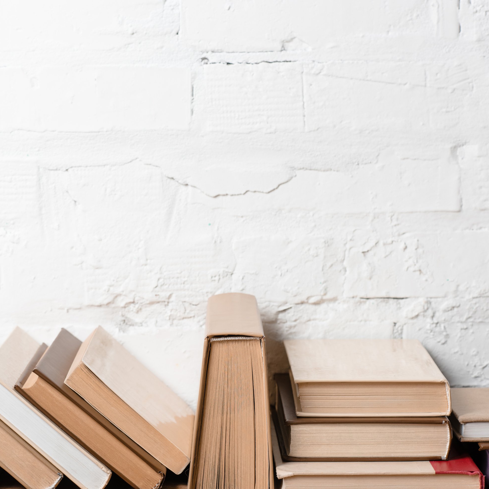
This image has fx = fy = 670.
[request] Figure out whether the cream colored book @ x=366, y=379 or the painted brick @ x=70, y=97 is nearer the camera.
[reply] The cream colored book, by the look of it.
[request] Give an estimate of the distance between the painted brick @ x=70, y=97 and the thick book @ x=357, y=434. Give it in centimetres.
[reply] Approximately 40.3 centimetres.
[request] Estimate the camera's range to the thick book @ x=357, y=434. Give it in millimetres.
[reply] Maybe 559 millimetres.
